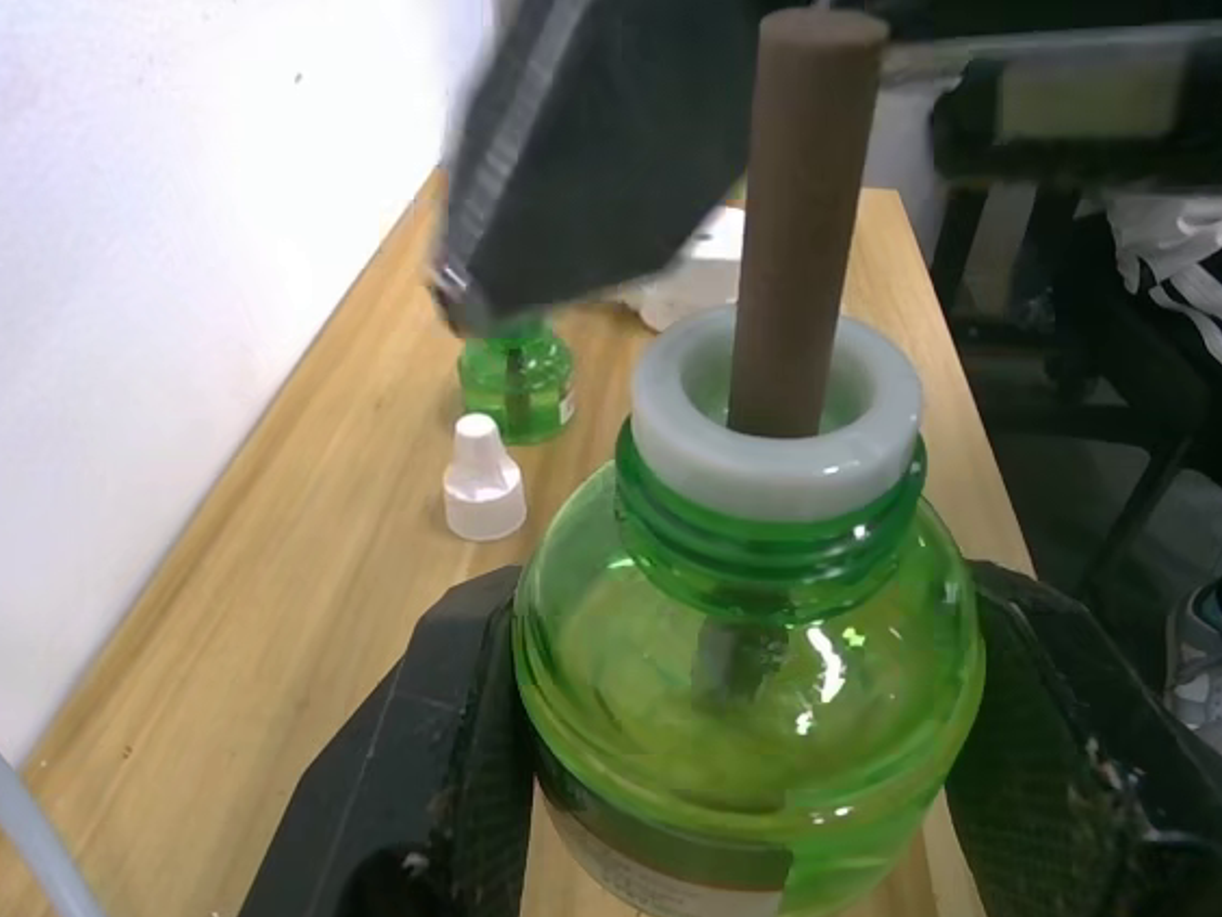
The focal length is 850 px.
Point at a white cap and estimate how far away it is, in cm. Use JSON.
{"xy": [484, 475], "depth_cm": 28.8}
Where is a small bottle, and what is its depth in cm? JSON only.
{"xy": [744, 705], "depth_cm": 6.6}
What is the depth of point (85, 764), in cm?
22.7
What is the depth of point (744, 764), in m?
0.066
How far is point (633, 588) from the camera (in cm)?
7.0
